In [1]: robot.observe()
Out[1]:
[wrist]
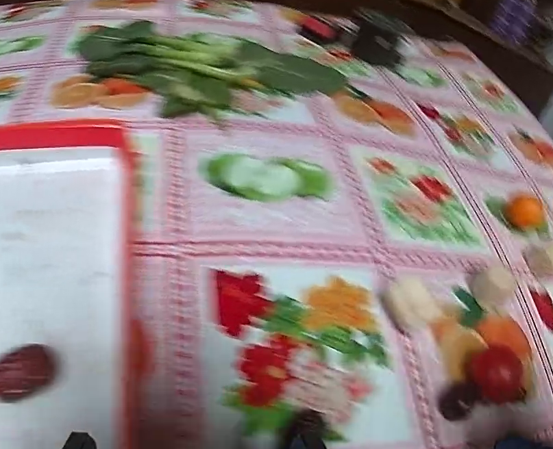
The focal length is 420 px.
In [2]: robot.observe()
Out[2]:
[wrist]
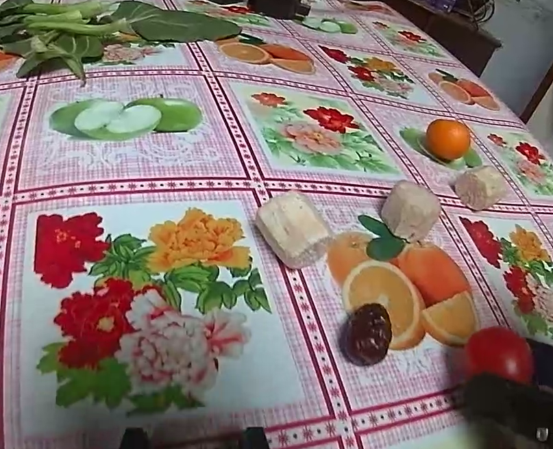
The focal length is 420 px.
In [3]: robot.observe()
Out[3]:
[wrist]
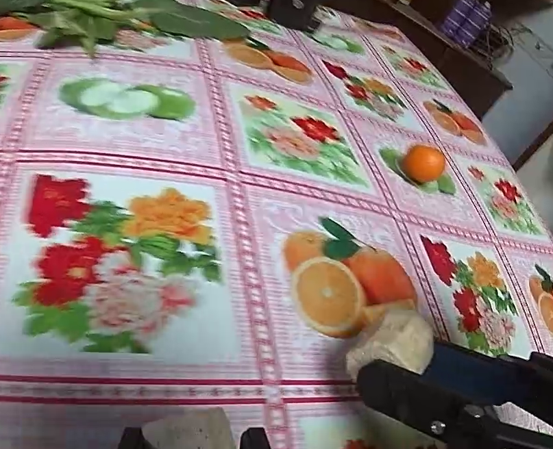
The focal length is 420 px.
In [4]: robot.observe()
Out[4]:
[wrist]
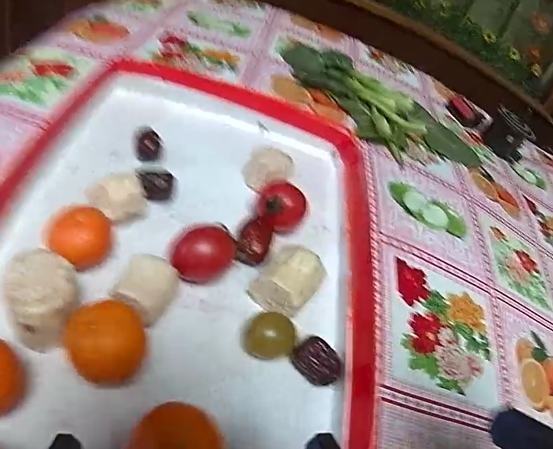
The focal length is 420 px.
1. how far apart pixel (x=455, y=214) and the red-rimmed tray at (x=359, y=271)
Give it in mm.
184 mm.
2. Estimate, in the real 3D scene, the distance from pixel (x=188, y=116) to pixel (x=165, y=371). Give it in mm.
214 mm.
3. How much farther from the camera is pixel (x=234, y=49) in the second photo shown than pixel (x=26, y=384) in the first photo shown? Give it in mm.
205 mm.
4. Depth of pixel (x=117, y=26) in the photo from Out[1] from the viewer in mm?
423 mm.
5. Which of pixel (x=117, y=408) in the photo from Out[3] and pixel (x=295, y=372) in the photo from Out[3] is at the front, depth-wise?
Pixel (x=117, y=408) in the photo from Out[3].
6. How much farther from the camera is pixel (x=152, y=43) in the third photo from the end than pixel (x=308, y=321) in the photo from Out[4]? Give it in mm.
90 mm.
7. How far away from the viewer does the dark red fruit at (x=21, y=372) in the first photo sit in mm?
135 mm.
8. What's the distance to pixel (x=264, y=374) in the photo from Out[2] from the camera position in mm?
142 mm.
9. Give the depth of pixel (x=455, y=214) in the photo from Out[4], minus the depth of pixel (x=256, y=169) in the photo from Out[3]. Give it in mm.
126 mm.
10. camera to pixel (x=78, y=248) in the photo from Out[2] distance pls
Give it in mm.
155 mm.
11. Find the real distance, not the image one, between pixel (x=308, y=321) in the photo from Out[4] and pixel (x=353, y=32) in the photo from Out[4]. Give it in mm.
1199 mm.
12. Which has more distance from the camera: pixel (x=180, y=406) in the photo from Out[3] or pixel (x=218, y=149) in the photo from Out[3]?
Pixel (x=218, y=149) in the photo from Out[3].
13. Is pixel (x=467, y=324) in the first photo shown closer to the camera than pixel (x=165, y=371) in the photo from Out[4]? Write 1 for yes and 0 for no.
0
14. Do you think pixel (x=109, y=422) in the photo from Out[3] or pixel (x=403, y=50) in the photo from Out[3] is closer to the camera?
Pixel (x=109, y=422) in the photo from Out[3].
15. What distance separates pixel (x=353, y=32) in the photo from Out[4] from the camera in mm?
1201 mm.
